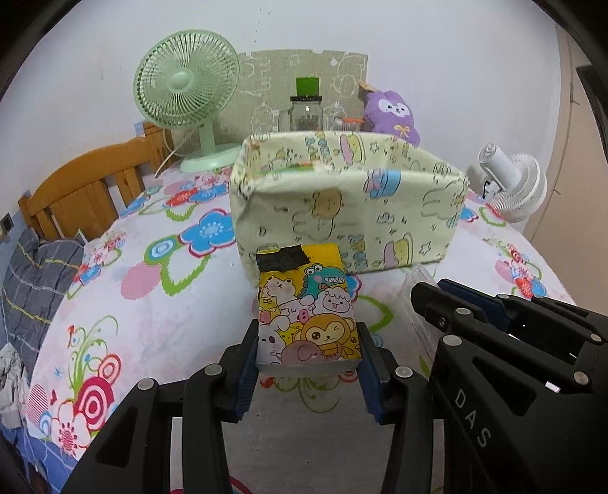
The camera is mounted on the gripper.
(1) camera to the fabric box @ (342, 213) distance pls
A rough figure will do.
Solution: Around 16 cm
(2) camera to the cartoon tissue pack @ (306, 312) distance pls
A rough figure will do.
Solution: Around 11 cm
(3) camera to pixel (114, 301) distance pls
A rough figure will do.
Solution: Around 18 cm
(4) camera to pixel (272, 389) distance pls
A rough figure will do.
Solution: Around 14 cm
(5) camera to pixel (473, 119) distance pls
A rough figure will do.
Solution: Around 55 cm
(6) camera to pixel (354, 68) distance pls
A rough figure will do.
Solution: Around 46 cm
